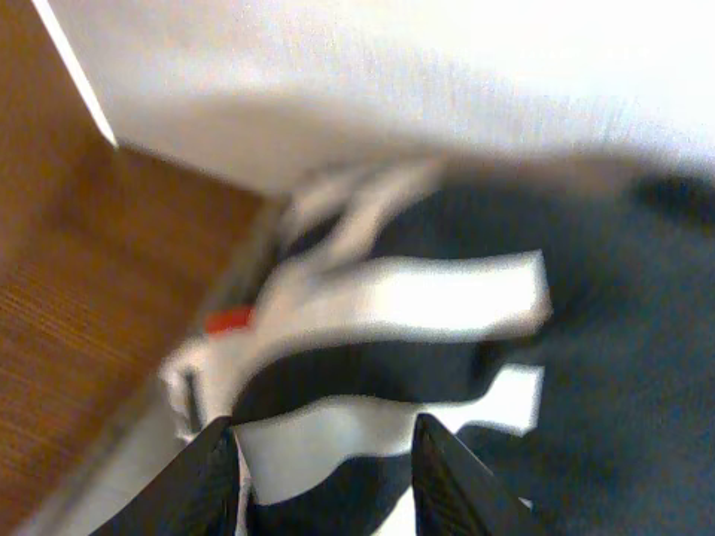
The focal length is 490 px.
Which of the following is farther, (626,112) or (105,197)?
(105,197)

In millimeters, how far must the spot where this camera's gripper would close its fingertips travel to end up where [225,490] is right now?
21

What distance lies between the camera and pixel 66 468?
0.243 meters

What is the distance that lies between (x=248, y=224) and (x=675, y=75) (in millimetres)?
240

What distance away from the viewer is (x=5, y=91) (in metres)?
0.256

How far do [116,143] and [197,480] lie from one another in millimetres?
337

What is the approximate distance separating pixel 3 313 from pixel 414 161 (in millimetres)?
260

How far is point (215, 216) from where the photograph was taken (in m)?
0.323

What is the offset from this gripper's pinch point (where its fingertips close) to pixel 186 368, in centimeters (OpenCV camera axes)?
(-5.7, 0.4, 8.2)

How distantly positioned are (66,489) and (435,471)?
0.731 feet

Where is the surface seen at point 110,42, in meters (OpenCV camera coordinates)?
(-0.142, -0.130, 0.268)

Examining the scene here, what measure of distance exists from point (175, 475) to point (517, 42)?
193 mm

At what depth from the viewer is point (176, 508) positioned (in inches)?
2.36

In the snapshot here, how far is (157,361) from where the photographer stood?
0.274 m

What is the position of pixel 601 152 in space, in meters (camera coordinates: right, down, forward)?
(0.108, -0.051, 0.221)

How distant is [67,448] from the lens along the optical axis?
247 millimetres

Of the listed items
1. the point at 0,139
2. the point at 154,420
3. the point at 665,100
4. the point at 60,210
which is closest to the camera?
the point at 665,100

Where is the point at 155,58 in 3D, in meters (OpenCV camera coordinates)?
(-0.115, -0.119, 0.268)

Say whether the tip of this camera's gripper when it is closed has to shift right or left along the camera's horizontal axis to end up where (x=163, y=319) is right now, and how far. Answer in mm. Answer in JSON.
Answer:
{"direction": "left", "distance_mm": 111}

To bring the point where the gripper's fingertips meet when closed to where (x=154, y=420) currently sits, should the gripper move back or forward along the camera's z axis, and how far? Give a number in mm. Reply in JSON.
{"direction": "forward", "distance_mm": 137}

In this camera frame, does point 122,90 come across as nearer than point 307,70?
No

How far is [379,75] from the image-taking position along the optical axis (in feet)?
0.748

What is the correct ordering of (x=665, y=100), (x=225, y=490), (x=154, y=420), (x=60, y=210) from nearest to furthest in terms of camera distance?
(x=225, y=490), (x=665, y=100), (x=154, y=420), (x=60, y=210)

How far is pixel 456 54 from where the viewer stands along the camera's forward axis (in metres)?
0.205

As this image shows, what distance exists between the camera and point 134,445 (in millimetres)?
227

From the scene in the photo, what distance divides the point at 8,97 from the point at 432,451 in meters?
0.302

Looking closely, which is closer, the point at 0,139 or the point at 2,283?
the point at 0,139
